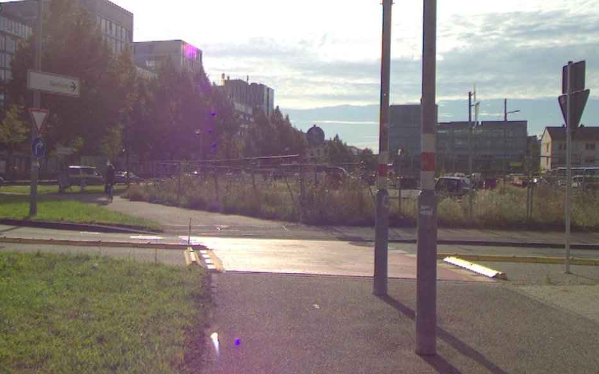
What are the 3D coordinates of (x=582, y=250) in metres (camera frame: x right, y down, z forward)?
(5.62, 1.21, 13.59)

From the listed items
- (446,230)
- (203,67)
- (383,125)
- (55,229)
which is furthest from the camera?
(203,67)

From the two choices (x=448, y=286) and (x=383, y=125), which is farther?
(x=448, y=286)

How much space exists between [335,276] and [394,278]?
81cm

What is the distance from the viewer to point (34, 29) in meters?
42.5

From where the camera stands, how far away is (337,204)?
60.7 ft

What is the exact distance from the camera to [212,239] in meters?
13.1

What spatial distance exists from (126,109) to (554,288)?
157ft

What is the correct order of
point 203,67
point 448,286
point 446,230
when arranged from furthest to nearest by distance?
point 203,67 → point 446,230 → point 448,286

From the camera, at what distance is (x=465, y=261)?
10.6 metres

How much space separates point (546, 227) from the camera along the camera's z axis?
56.8 feet

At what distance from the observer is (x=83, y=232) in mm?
13498

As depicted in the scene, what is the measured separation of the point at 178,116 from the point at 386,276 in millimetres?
56557

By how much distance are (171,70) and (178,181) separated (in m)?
36.7

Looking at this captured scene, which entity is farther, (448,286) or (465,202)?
(465,202)

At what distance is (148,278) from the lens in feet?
24.0

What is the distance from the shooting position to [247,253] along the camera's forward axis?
10581 mm

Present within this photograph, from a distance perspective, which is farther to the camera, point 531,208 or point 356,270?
point 531,208

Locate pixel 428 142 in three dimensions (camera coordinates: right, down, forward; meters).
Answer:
(1.04, -0.36, 5.38)

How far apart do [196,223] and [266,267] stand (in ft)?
26.7

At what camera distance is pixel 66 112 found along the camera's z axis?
41.0 m

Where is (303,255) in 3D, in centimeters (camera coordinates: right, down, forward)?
(4, 111, 1086)

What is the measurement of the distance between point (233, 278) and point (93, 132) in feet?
125
